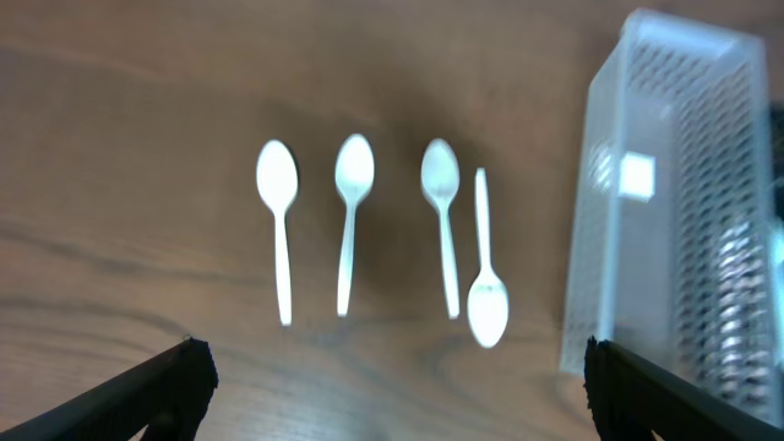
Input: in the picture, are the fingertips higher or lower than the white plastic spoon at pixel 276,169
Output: lower
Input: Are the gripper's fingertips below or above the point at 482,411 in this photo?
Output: above
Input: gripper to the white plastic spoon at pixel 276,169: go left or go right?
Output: left
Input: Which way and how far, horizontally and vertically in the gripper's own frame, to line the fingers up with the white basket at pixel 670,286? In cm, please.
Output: right: 26.9 and down: 15.4
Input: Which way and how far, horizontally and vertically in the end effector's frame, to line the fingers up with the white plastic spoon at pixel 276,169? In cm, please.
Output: left: 11.4 and down: 5.2
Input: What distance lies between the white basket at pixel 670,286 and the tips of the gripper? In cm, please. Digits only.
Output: 39.7
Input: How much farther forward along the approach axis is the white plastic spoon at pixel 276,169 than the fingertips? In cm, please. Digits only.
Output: 29.3
